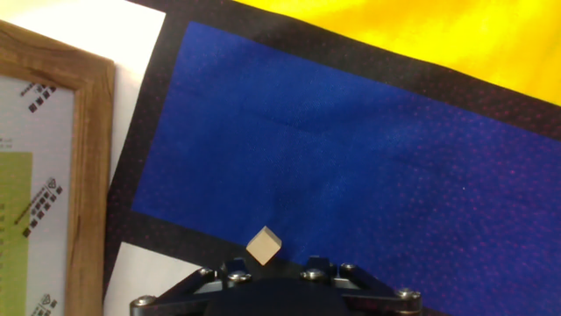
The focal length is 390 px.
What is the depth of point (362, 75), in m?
0.32
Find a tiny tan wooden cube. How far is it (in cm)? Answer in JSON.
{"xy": [264, 246], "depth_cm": 30.1}
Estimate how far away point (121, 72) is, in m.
0.32
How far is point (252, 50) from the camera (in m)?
0.32
